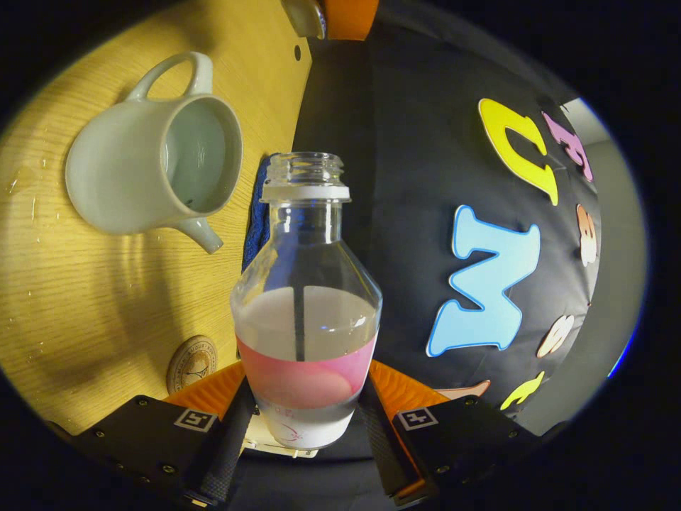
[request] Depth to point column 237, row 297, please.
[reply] About 7.6 centimetres
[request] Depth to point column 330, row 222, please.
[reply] About 8.2 centimetres
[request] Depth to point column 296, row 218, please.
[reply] About 7.8 centimetres
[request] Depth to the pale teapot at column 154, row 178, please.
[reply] About 5.5 centimetres
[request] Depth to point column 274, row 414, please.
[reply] About 8.4 centimetres
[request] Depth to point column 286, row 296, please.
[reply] About 7.2 centimetres
